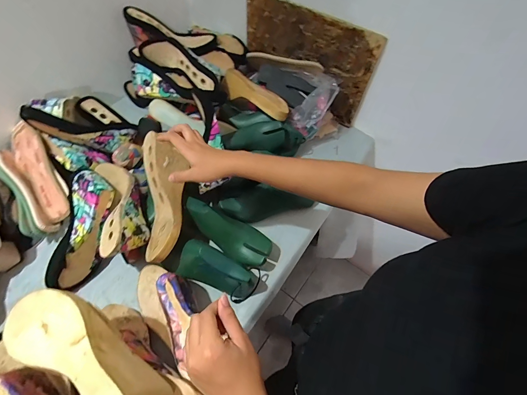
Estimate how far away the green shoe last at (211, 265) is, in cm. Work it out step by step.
Endpoints: (181, 254), (256, 285)
Actual span ≈ 15.4 cm
Apparent span = √((256 − 181)² + (285 − 254)²) = 81 px
Focal length ≈ 280 px
Depth = focal length × actual span ÷ apparent span = 280 × 15.4 ÷ 81 = 53.2 cm
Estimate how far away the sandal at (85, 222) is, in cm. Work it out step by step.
Endpoints: (95, 170), (60, 289)
Actual span ≈ 24.1 cm
Apparent span = √((95 − 60)² + (289 − 170)²) = 124 px
Depth = focal length × actual span ÷ apparent span = 280 × 24.1 ÷ 124 = 54.4 cm
